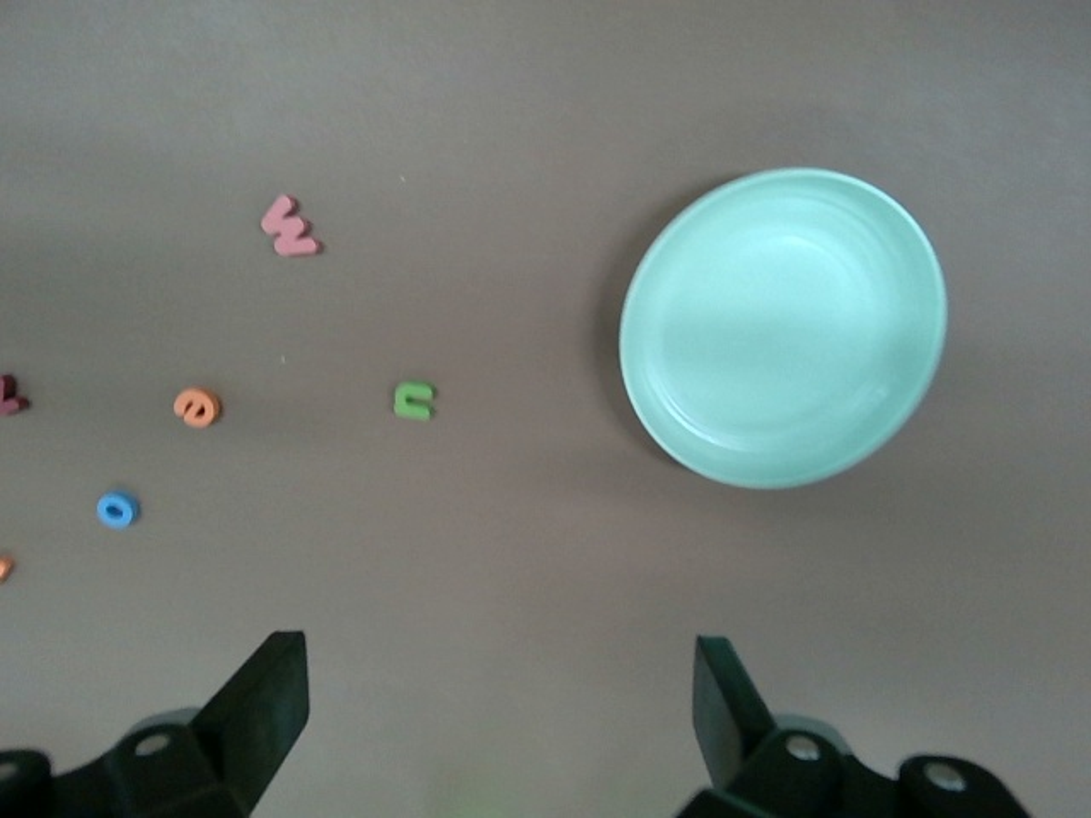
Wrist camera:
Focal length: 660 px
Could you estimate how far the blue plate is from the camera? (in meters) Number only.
0.415

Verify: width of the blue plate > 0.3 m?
No.

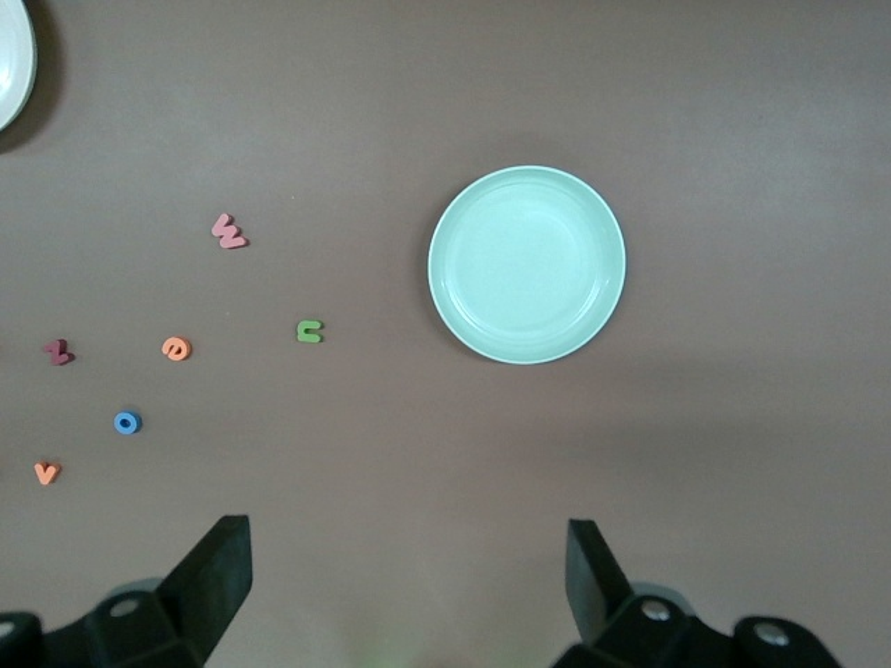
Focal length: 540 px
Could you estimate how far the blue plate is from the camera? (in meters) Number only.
0.554

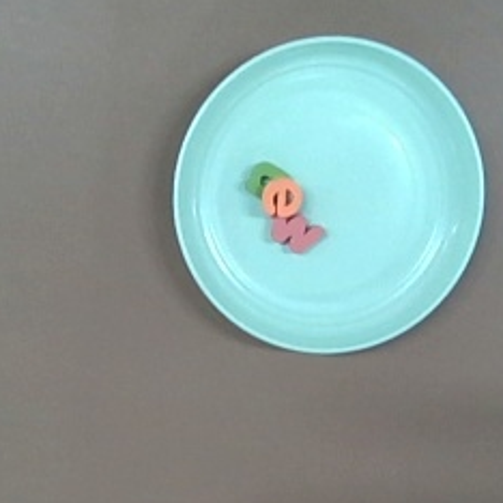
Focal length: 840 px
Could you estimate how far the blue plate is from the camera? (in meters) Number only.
0.533

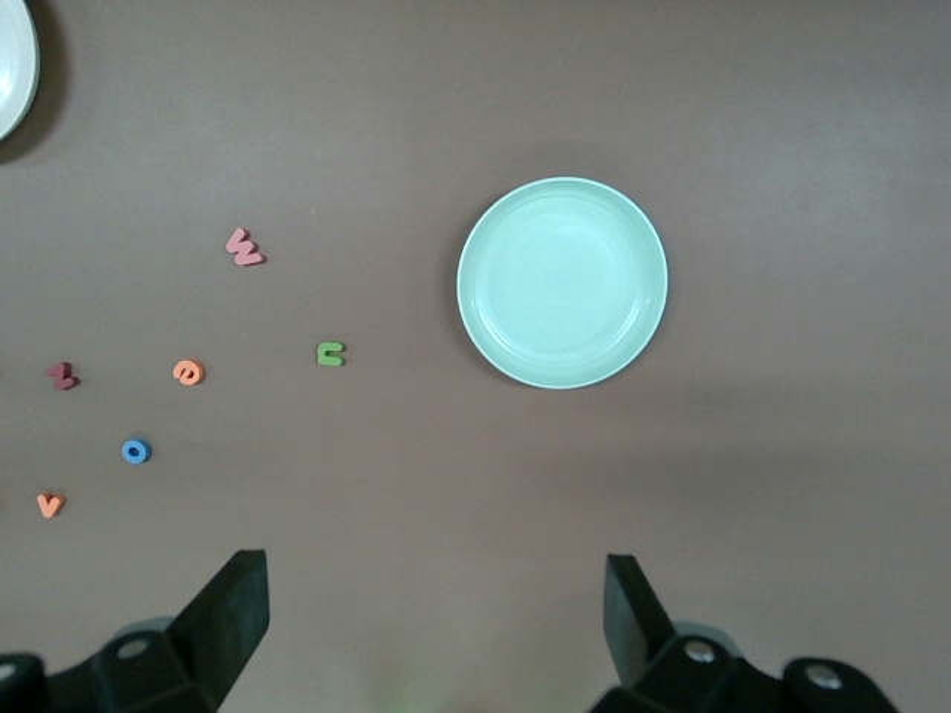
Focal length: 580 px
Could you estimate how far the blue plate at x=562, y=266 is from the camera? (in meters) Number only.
0.555

